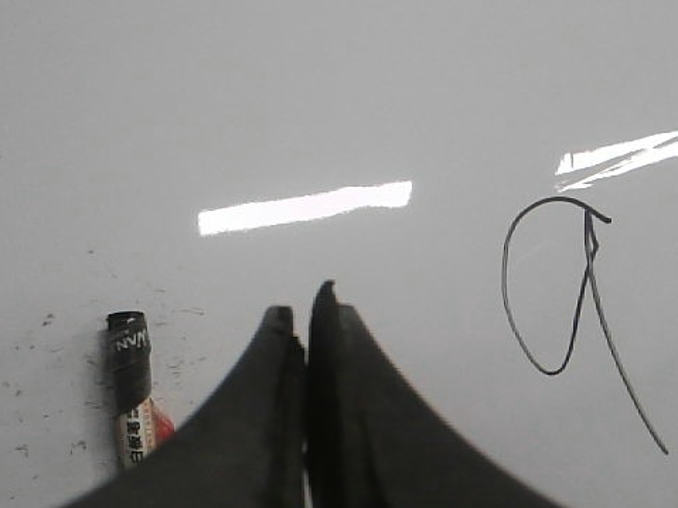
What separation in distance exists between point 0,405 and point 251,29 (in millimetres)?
247

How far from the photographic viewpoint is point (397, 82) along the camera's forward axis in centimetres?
42.1

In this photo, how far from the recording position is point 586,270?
17.61 inches

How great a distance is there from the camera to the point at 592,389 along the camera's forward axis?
0.448 meters

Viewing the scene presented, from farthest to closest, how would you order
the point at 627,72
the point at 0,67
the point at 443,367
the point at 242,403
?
the point at 627,72, the point at 443,367, the point at 0,67, the point at 242,403

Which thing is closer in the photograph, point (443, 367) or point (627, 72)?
point (443, 367)

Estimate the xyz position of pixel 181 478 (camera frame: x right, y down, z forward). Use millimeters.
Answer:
(-15, 21, 68)

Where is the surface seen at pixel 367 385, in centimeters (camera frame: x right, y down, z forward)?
(0.4, 1.7, 9.3)

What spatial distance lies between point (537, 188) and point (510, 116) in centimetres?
4.8

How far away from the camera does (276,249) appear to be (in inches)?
15.84

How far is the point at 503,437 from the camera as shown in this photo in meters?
0.434

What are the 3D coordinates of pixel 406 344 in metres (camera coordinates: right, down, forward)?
(0.040, 0.053, 0.421)

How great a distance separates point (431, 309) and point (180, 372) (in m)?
0.151

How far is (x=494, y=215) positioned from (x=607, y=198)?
7.8cm

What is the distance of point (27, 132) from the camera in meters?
0.368

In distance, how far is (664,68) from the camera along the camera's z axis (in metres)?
0.460

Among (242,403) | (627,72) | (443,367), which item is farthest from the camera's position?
(627,72)

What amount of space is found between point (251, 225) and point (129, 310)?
3.21 inches

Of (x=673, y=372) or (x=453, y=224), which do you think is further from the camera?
(x=673, y=372)

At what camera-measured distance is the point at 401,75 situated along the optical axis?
0.421 m

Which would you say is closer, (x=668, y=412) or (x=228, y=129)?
(x=228, y=129)

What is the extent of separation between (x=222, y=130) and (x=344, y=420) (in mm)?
328

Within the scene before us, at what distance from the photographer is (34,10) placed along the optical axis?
0.369 metres
